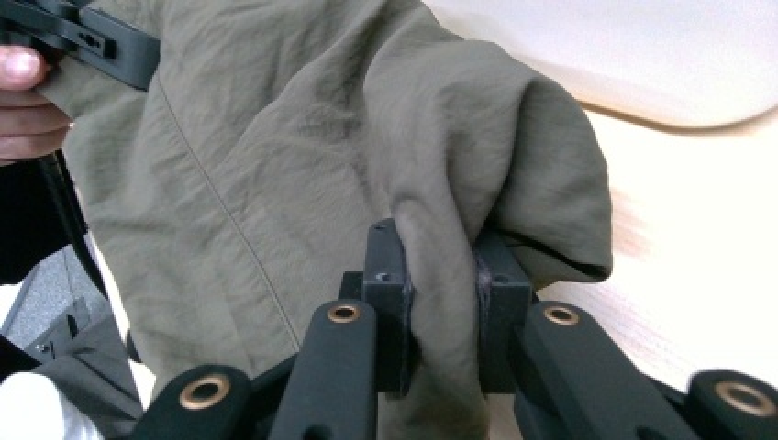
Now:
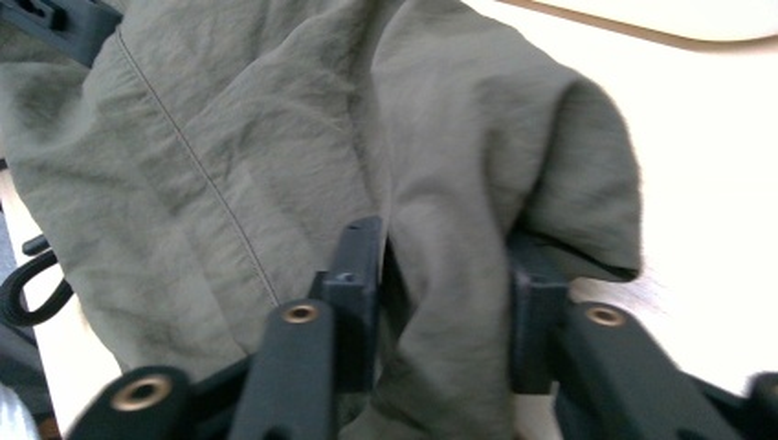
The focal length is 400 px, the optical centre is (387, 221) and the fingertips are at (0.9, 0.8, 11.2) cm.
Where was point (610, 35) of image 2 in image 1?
[612, 123]
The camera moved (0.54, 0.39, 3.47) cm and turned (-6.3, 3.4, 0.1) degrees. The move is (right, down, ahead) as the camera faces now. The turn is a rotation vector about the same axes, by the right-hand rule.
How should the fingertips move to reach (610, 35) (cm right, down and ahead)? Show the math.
Same point in image 1: (612, 123)
Lens distortion: small
Corrected for the turn = (612, 123) rotated by (6.3, -3.4, -0.1) degrees = (588, 78)
Parallax in y = 78 - 35 = 43 px
Pixels from centre = 78 - 221 = -143 px
Depth = (focal length * move down - pixels from centre * move ahead) / parallax = (400 * 0.39 - (-143) * 3.47) / 43 = (156 - (-496.21)) / 43 = 652.21 / 43 = 15.2 cm
Right of the camera = (x - centre x) * depth / focal length = (610 - 387) * 15.2 / 400 = 8.5 cm
Down from the camera = (y - centre y) * depth / focal length = (35 - 221) * 15.2 / 400 = -7.1 cm
Offset = (right, down, depth) - fingertips = (8.5, -7.1, 15.2) - (0.9, 0.8, 11.2) = (7.6, -7.9, 4.0) cm
If I closed now, would that point be between the fingertips? no
